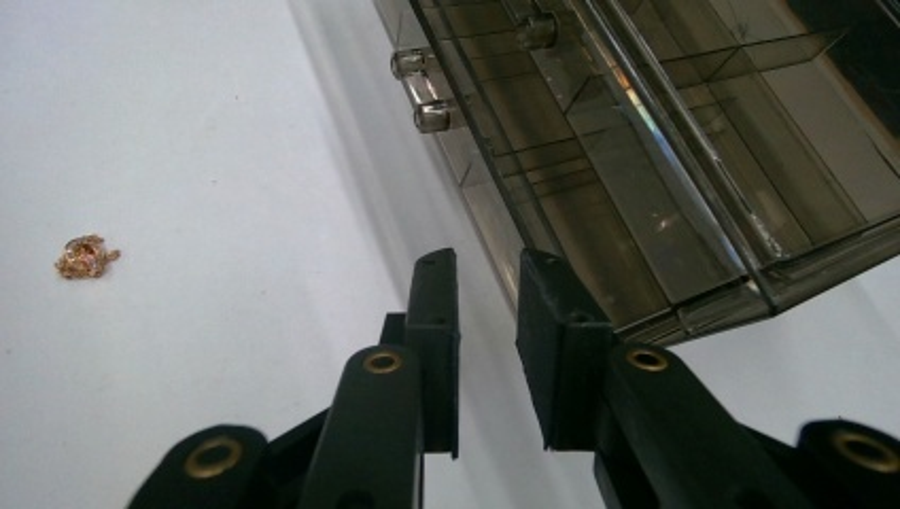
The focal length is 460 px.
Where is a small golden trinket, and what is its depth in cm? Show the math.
Position in the image: (85, 255)
Edge pixels: (69, 242), (102, 275)
Size in the image = √((102 - 69)² + (275 - 242)²) = 47 px
Real size ≈ 1.7 cm
Distance from the camera = focal length × real size / size in the image = 460 × 1.7 / 47 = 16.6 cm
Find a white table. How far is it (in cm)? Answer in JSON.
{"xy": [194, 128], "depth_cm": 20.5}
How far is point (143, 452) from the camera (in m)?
0.157
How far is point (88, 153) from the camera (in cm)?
19.1
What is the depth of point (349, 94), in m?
0.230
